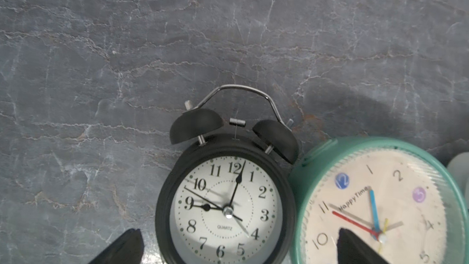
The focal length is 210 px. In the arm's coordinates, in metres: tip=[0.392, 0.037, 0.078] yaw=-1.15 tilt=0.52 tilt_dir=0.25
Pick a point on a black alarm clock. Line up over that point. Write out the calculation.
Black alarm clock: pixel (227, 210)
Where the gripper would land: (234, 206)
Error right in the image: about -0.004 m
Error up in the image: about -0.002 m
Image right, in the arm's axes = (cos(yaw), sin(yaw)) = (cos(-1.15), sin(-1.15)) = (0.408, -0.913)
Image up, in the arm's axes = (-sin(yaw), cos(yaw)) = (0.913, 0.408)
Move = error right * image right + error up * image up = -0.004 * (0.408, -0.913) + (-0.002) * (0.913, 0.408) = (-0.003, 0.003) m
Target = tip + move = (0.392, 0.037) + (-0.003, 0.003) = (0.389, 0.040) m
Distance to move = sqrt((-0.003)^2 + 0.003^2) = 0.004 m
Lined up before the move (within 0.02 m)? 0.004 < 0.02, so yes
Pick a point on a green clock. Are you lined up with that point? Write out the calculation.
Green clock: pixel (397, 203)
Where the gripper would land: (234, 206)
Error right in the image: about 0.114 m
Error up in the image: about -0.004 m
Image right, in the arm's axes = (cos(yaw), sin(yaw)) = (cos(-1.15), sin(-1.15)) = (0.408, -0.913)
Image up, in the arm's axes = (-sin(yaw), cos(yaw)) = (0.913, 0.408)
Move = error right * image right + error up * image up = 0.114 * (0.408, -0.913) + (-0.004) * (0.913, 0.408) = (0.043, -0.106) m
Target = tip + move = (0.392, 0.037) + (0.043, -0.106) = (0.435, -0.069) m
Distance to move = sqrt(0.043^2 + (-0.106)^2) = 0.114 m
Lined up (within 0.02 m)? 0.114 >= 0.02, so no
